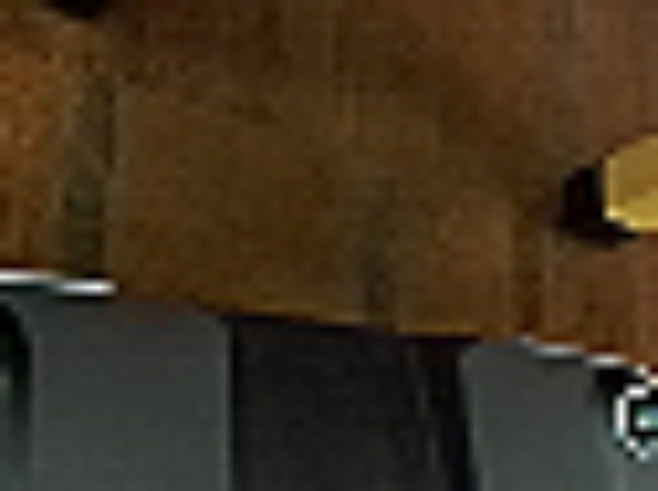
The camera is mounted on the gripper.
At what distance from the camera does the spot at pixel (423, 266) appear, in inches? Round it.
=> 43 inches
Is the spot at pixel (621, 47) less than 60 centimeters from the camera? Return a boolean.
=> False
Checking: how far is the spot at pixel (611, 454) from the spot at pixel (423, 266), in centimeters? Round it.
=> 39 centimeters
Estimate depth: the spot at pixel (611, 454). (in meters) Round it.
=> 0.75 meters
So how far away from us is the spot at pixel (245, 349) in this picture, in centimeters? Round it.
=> 67 centimeters
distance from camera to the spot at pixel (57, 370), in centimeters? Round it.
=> 55 centimeters
